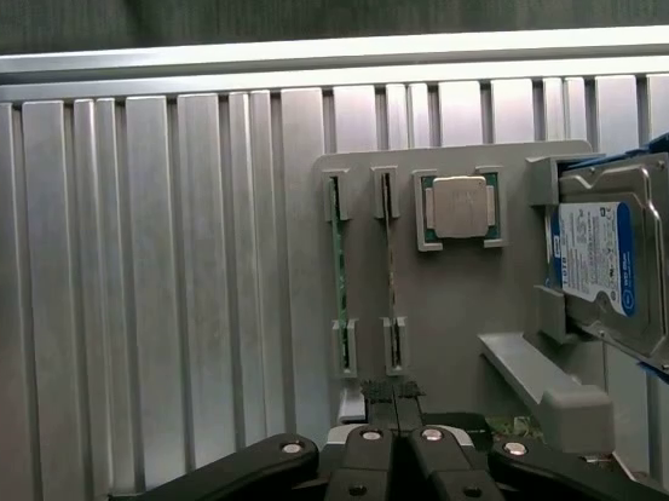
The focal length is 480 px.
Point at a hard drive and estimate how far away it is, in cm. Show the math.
Position in the image: (633, 265)
Endpoints: (630, 157), (640, 360)
Apparent span = √((640 - 630)² + (360 - 157)²) = 203 px
True span ≈ 10.1 cm
Distance from the camera = focal length · true span / apparent span = 480 · 10.1 / 203 = 23.9 cm
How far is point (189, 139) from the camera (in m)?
0.362
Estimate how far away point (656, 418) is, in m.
0.363
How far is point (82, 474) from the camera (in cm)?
36.3
